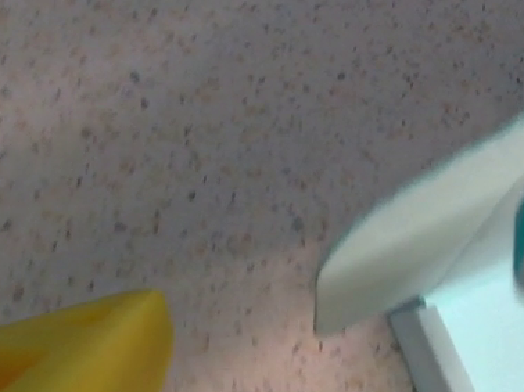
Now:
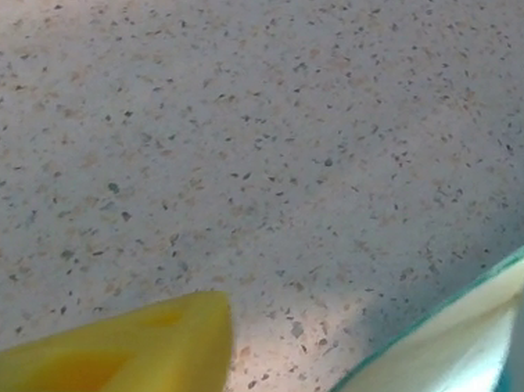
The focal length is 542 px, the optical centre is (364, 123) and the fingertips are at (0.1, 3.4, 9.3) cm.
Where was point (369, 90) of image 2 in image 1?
[387, 14]
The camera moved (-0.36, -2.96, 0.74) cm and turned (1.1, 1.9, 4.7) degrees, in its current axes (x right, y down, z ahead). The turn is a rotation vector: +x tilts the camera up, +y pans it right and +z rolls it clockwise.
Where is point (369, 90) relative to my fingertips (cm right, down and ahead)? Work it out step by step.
In image 1: (387, 14)
Lens distortion: small
With the camera's turn undone = (387, 14) rotated by (-1.1, -1.9, -4.7) degrees = (360, 24)
Disparity in y = 24 - 90 = -66 px
Pixels from centre = 24 - 123 = -99 px
Depth = (focal length × move down - pixels from centre × move ahead) / disparity = (542 × (-2.96) - (-99) × 0.74) / (-66) = (-1604.32 - (-73.26)) / (-66) = -1531.06 / (-66) = 23.2 cm
Right of the camera = (x - centre x) × depth / focal length = (369 - 364) × 23.2 / 542 = 0.2 cm
Down from the camera = (y - centre y) × depth / focal length = (90 - 123) × 23.2 / 542 = -1.4 cm
Offset = (right, down, depth) - fingertips = (0.2, -1.4, 23.2) - (0.1, 3.4, 9.3) = (0.1, -4.8, 13.9) cm
Would the fingertips close on that exact spot? no
